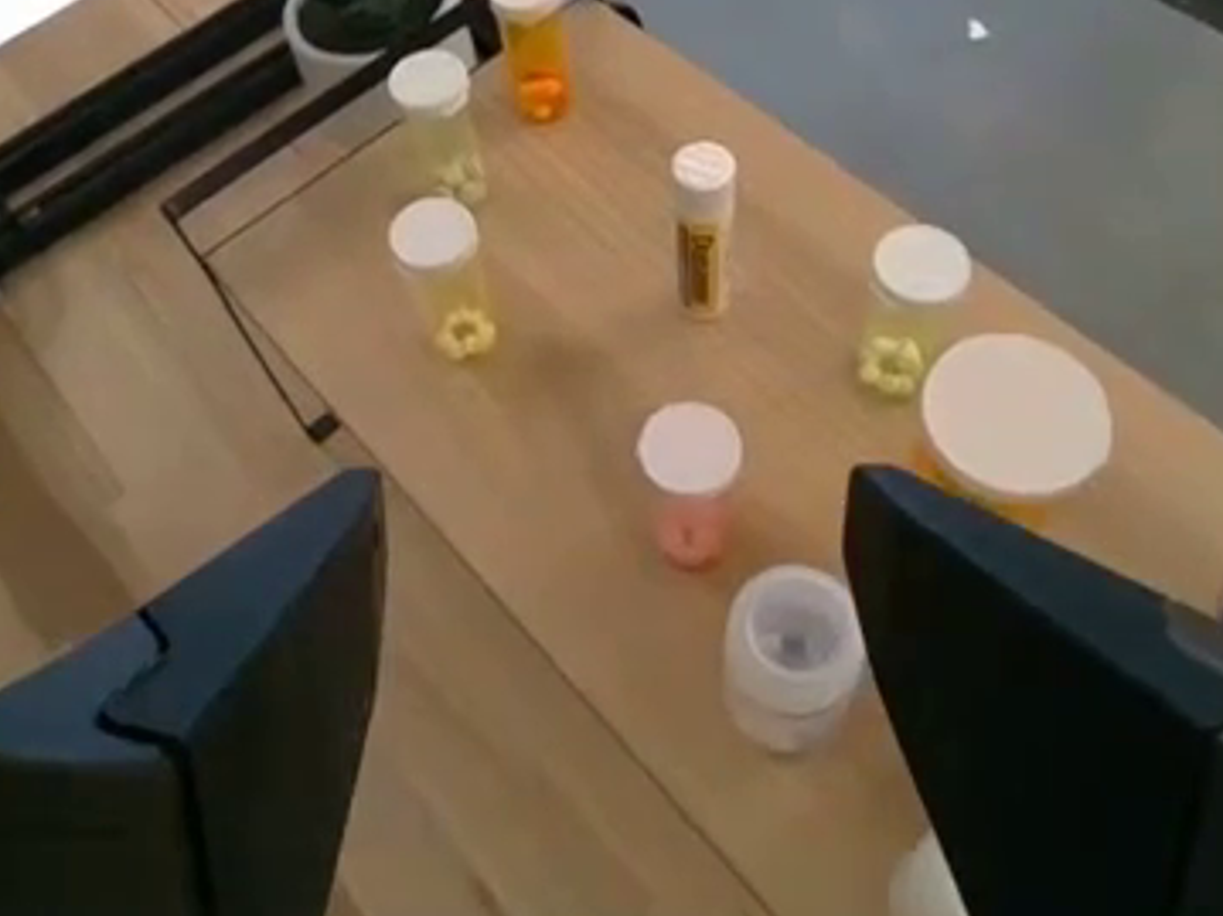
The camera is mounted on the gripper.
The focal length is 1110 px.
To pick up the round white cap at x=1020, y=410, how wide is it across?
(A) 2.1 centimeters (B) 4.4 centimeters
(B) 4.4 centimeters
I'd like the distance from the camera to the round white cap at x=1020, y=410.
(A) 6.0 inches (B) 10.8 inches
(B) 10.8 inches
